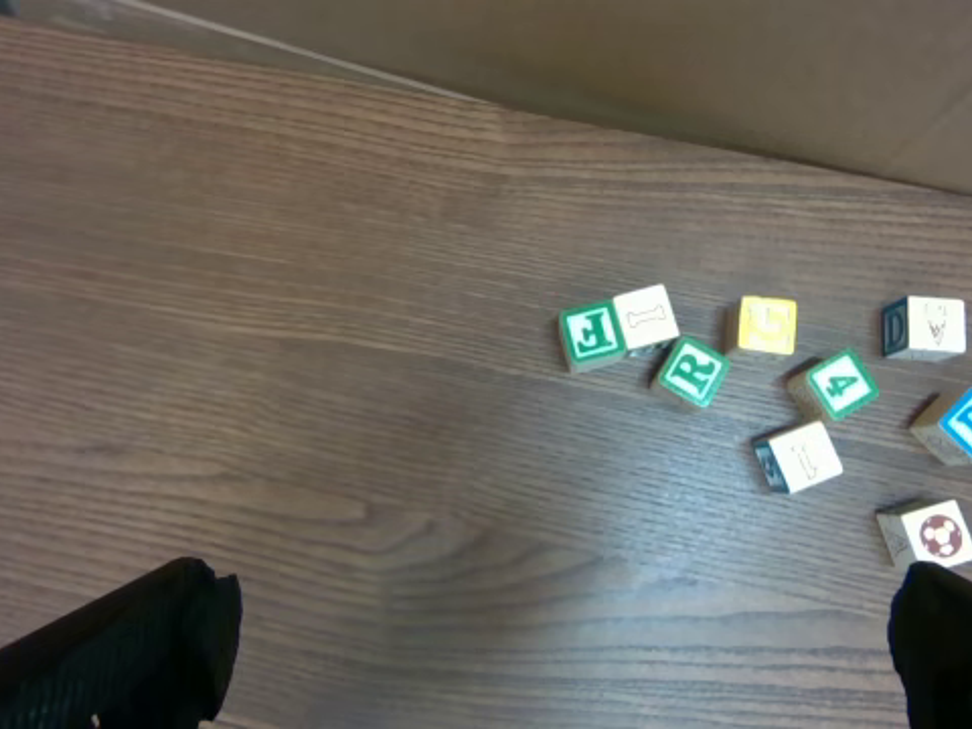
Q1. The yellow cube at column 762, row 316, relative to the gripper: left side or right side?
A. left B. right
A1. B

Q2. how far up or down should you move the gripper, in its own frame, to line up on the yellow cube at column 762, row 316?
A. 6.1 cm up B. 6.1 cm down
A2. B

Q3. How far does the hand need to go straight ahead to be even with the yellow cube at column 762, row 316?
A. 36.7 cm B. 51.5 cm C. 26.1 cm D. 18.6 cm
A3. C

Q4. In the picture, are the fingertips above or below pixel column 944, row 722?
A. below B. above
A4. B

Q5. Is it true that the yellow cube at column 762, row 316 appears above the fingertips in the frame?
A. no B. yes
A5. B

